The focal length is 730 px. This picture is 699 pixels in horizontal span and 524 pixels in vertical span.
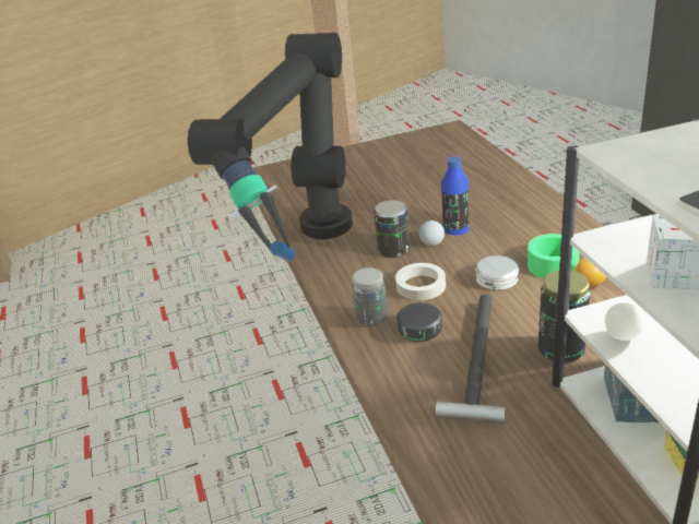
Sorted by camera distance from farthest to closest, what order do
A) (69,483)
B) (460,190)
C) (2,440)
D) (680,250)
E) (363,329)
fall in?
(2,440) → (69,483) → (460,190) → (363,329) → (680,250)

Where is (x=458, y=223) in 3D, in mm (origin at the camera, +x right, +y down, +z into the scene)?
(248, -88, 1673)

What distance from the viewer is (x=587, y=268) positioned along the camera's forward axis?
1441 mm

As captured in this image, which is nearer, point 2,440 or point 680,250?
point 680,250

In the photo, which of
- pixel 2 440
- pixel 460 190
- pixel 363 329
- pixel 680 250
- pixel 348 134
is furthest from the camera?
pixel 348 134

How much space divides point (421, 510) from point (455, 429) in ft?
0.547

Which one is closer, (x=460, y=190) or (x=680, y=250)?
(x=680, y=250)

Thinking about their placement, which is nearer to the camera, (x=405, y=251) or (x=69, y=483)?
(x=405, y=251)

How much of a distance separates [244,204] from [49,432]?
54.87 inches

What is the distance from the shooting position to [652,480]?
1051 millimetres

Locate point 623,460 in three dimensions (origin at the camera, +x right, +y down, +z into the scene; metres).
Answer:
(0.406, 0.294, 1.088)

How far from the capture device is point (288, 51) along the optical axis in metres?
1.596

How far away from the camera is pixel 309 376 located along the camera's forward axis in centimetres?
253.8

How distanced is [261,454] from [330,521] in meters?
0.341

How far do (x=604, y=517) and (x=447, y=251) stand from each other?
0.738 m

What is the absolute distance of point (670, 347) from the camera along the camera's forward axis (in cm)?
107.4

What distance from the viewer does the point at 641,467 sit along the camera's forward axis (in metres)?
1.072

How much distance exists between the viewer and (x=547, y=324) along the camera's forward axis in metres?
1.261

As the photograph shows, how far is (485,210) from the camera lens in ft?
5.826

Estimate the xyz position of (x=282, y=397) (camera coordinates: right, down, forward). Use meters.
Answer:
(-0.225, 0.456, 2.459)

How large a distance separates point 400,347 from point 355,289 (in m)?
0.139

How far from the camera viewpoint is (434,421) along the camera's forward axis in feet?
3.949

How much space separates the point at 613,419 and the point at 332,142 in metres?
0.862
